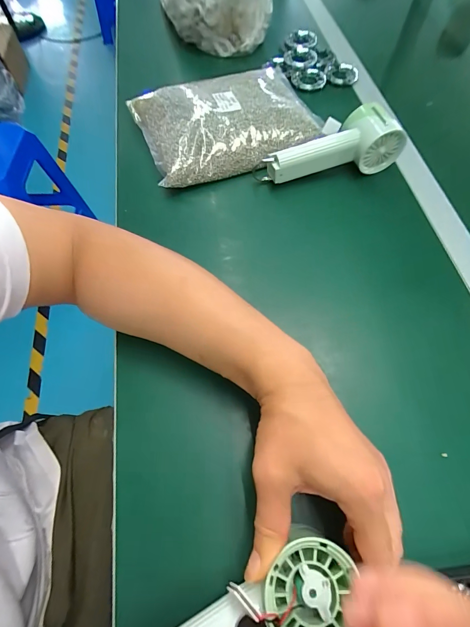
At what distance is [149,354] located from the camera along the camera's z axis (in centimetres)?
31.8

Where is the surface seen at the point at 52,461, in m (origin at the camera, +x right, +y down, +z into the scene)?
(-0.232, 0.189, 0.403)

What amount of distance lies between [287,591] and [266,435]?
0.318 feet

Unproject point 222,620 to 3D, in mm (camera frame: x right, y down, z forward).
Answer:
(-8, 198, 204)

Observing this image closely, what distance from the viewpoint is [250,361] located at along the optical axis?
23.7 centimetres

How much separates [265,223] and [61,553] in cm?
48.6

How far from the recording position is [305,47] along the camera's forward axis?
0.545 m

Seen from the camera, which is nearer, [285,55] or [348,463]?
[348,463]

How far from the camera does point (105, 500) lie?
1.268 feet

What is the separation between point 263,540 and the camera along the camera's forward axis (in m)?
0.205

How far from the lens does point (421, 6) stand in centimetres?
94.5

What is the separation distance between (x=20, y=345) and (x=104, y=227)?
1.057m

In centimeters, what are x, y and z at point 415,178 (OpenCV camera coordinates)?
(25.4, -19.0, 44.5)

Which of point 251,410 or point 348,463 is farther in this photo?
point 251,410

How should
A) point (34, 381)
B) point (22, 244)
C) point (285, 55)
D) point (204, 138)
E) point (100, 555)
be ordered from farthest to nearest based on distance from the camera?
point (34, 381)
point (285, 55)
point (204, 138)
point (100, 555)
point (22, 244)

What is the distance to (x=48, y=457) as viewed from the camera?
0.405 metres

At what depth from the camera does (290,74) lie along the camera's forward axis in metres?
0.533

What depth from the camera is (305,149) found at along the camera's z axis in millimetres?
401

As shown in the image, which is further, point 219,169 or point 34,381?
point 34,381

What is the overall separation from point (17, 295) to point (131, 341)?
105 millimetres

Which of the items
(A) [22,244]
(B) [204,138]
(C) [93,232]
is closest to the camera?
(A) [22,244]

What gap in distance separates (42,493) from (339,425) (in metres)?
0.375

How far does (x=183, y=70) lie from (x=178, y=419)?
2.470 ft
